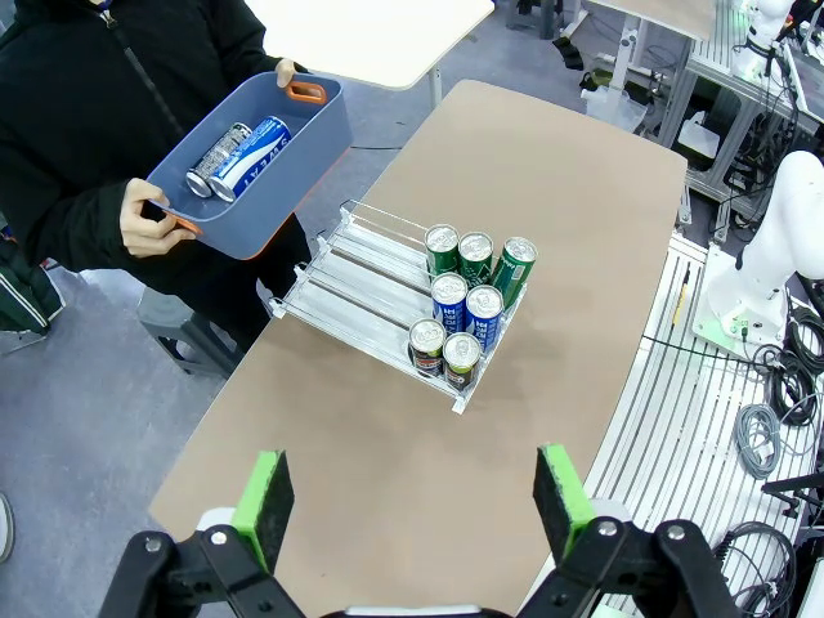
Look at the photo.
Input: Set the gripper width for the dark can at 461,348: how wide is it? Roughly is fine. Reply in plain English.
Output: 5 centimetres
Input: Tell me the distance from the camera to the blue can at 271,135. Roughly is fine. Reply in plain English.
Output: Looks like 62 centimetres.
